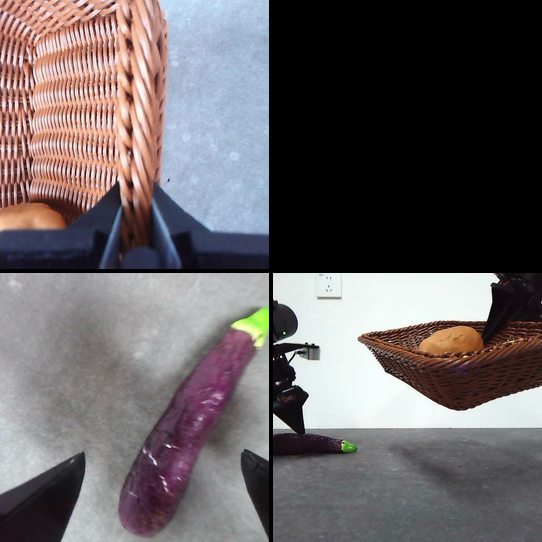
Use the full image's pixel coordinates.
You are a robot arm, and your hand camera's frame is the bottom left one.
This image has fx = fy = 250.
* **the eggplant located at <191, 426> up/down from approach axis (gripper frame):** up by 0.4 centimetres
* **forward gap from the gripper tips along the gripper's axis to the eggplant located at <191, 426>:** 3.3 centimetres
